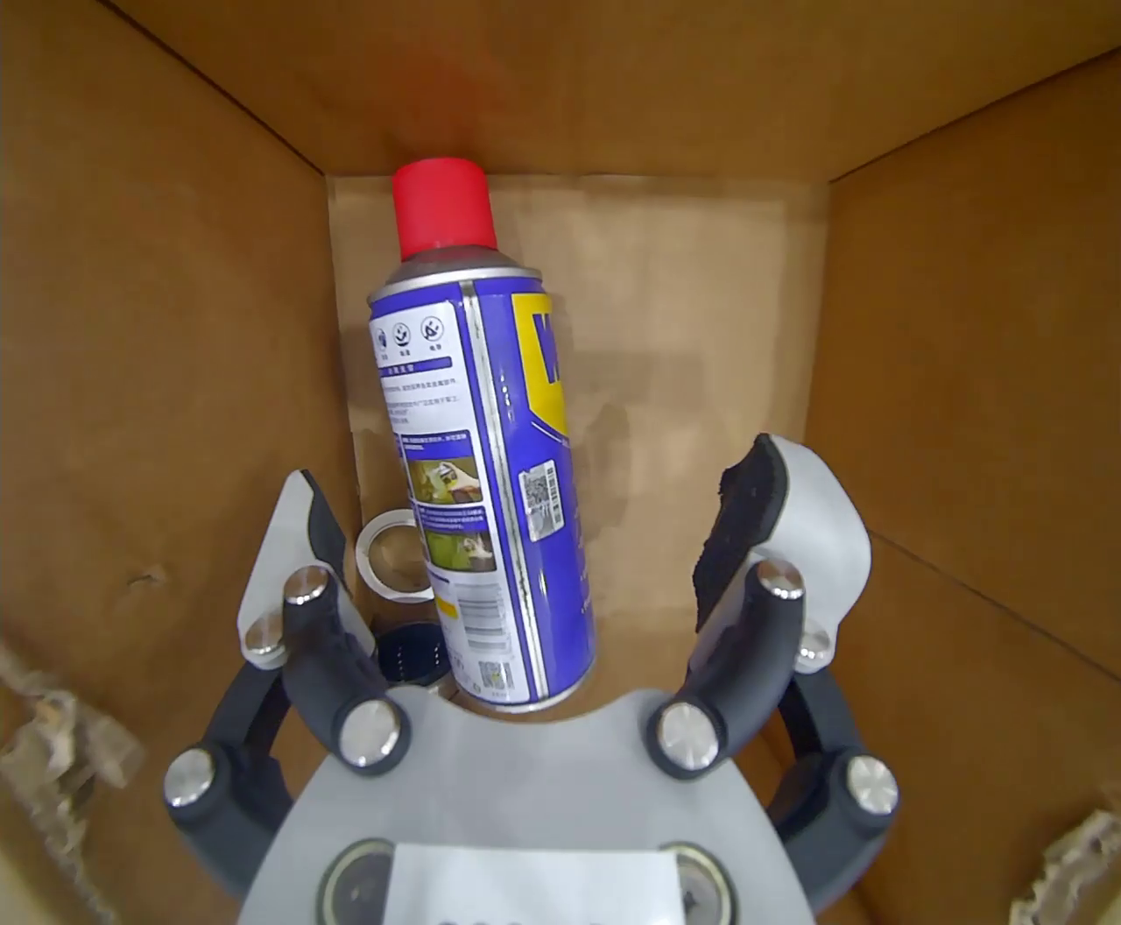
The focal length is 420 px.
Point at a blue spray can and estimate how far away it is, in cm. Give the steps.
Location: (489, 439)
Edges: (430, 160), (534, 709)
Size in the image = sqrt((534 - 430)**2 + (709 - 160)**2) = 559 px
Actual size ~ 19.4 cm
Depth = focal length * actual size / size in the image = 420 * 19.4 / 559 = 14.6 cm
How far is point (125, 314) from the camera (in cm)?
8.3
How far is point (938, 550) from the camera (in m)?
0.127
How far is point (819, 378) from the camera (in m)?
0.185
